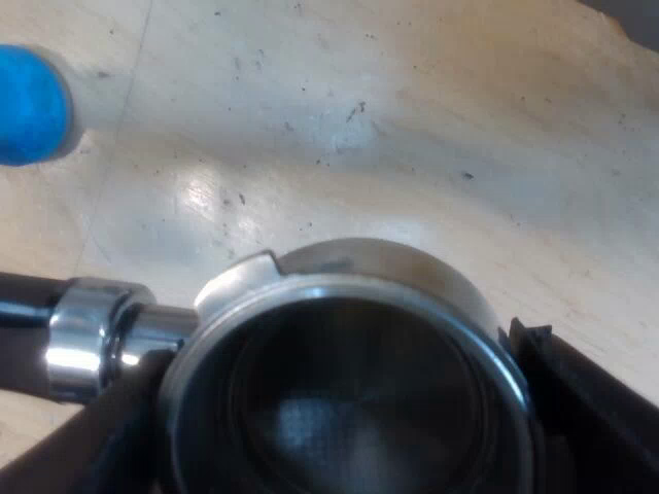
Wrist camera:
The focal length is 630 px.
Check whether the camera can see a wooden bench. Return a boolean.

true

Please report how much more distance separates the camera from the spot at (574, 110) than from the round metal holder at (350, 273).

15.4cm

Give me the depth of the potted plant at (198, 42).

potted plant not found

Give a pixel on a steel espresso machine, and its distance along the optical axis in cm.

no steel espresso machine in view

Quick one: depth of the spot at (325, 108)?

26.1cm

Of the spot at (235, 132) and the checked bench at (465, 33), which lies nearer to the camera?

can't see any checked bench

